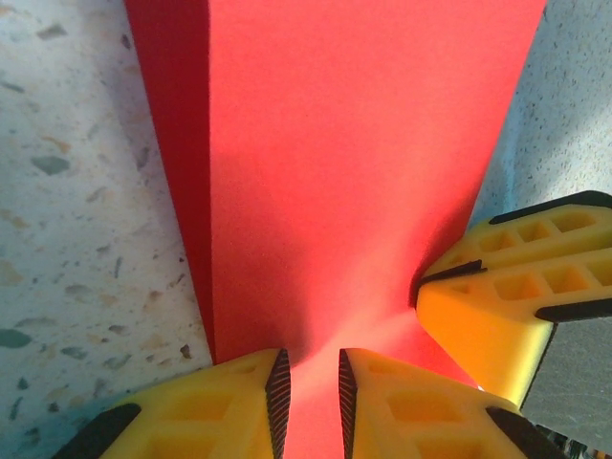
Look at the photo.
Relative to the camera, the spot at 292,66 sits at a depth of 0.068 meters.
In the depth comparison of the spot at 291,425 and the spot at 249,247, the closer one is the spot at 249,247.
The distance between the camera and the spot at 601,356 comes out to 0.091 meters.
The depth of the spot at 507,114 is 0.142 meters.
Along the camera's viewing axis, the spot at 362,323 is 0.109 meters out.
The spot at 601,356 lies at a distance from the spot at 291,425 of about 0.081 meters.
